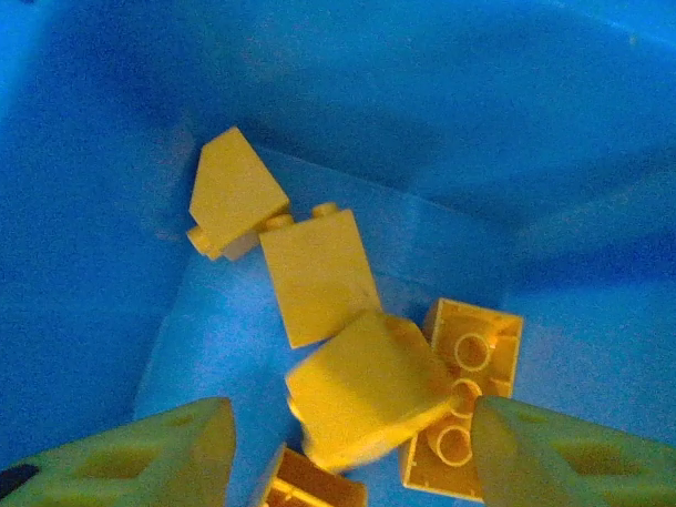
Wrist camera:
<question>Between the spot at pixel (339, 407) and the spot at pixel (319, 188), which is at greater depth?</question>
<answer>spot at pixel (319, 188)</answer>
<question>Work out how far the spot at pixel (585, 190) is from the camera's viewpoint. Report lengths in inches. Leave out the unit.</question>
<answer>4.9</answer>
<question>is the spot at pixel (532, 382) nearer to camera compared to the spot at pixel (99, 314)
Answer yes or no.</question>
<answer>No.</answer>
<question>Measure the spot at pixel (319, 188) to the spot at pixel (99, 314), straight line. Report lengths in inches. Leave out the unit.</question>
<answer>3.7</answer>
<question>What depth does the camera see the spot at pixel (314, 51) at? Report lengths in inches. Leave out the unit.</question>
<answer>4.1</answer>
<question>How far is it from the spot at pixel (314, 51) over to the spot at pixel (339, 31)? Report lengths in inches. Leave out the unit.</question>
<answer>0.4</answer>
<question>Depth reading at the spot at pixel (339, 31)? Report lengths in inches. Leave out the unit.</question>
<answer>3.7</answer>
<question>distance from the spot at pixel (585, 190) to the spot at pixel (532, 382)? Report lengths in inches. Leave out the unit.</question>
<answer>2.5</answer>
